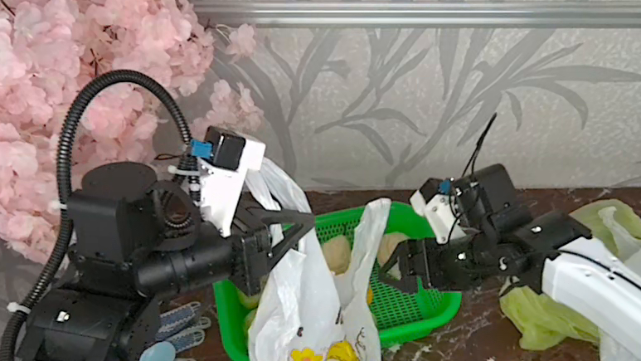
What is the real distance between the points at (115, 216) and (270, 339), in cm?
25.1
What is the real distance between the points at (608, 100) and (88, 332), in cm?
98.9
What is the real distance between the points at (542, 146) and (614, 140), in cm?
13.9
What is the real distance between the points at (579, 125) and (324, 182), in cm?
51.2
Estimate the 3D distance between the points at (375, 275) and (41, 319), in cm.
48.5
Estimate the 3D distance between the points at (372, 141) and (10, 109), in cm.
66.6
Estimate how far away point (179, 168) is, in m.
0.527
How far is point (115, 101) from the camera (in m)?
0.710
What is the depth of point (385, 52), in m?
1.043
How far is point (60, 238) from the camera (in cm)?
48.1
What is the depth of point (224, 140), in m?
0.524
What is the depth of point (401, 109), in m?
1.134
